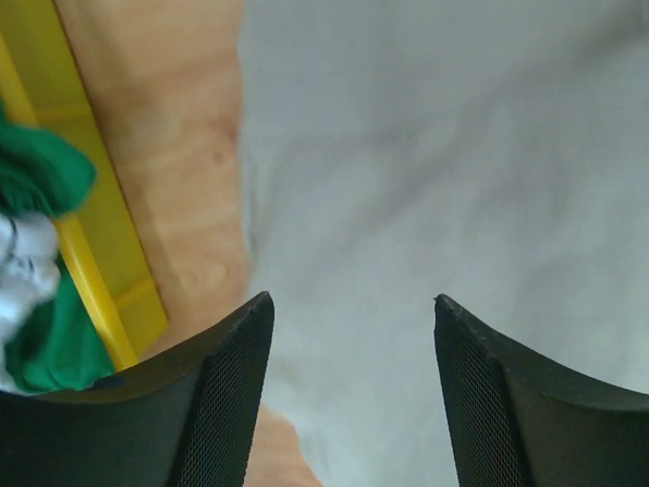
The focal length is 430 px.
Prompt: To be horizontally centred in the wrist-camera photo, does the cloth at 477,144 need to move right or left?
Response: left

Prompt: The yellow tray at 41,92 stays put; if you carried the cloth at 477,144 there, would you move it right or left across the image?
Response: left

